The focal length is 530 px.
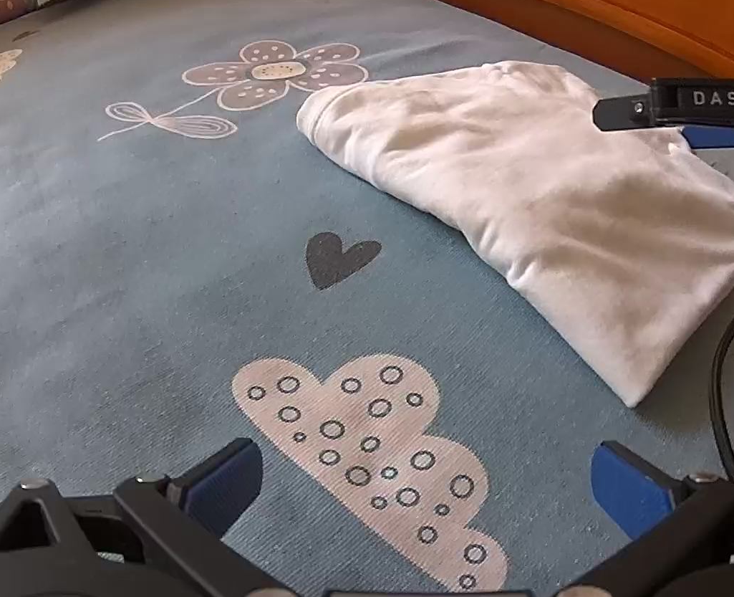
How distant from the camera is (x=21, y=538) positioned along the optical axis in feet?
0.250

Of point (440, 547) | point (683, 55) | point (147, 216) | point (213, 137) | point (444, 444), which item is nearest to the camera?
point (440, 547)

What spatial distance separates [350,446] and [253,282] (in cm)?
9.8

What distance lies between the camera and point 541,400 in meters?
0.221

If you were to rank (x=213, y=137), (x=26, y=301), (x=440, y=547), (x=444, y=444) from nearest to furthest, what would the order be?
1. (x=440, y=547)
2. (x=444, y=444)
3. (x=26, y=301)
4. (x=213, y=137)

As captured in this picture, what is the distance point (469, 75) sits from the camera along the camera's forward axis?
0.378 m

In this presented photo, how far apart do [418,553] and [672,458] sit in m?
0.124

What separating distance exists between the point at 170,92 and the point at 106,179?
0.426 feet

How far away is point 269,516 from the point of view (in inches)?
7.24

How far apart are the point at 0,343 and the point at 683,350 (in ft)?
1.158

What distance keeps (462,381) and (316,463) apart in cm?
7.3

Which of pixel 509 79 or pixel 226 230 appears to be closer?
pixel 226 230

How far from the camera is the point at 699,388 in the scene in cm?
22.9

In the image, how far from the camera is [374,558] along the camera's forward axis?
0.574 feet

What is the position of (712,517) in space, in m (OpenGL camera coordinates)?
(0.058, -0.037, -0.071)

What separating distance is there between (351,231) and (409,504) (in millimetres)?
151

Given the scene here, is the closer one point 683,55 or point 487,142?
point 487,142

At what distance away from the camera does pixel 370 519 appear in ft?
0.607

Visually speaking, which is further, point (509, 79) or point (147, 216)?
point (509, 79)

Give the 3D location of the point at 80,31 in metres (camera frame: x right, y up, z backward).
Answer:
(-0.361, 0.327, -0.527)

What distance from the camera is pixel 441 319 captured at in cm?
24.9

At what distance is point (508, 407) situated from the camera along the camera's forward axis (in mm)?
219

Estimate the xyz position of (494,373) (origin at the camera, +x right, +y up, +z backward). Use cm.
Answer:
(5.6, -3.3, -23.0)
